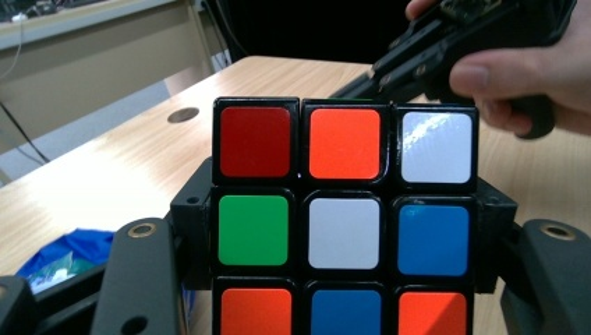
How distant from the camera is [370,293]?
7.0 centimetres

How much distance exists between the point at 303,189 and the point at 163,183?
293mm

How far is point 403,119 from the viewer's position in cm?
7.1

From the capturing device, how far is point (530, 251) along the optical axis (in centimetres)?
6.2

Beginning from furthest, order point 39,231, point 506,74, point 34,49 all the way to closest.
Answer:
point 34,49, point 39,231, point 506,74

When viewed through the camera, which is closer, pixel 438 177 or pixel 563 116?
pixel 438 177

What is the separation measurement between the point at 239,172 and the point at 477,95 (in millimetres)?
146

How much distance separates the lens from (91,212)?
0.305 meters

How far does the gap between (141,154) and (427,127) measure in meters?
0.388

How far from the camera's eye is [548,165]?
0.862ft

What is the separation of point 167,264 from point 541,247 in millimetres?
76

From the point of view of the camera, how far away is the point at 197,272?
0.077 m

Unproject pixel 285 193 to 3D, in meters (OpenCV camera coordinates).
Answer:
(-0.002, 0.006, 0.072)

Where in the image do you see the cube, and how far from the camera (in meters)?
(344, 231), 0.071 meters

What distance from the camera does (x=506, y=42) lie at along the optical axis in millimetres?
158

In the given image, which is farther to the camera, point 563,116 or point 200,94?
point 200,94

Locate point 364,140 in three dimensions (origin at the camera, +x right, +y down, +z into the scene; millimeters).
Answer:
(17, -6, 71)

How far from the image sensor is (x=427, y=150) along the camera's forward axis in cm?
7.1
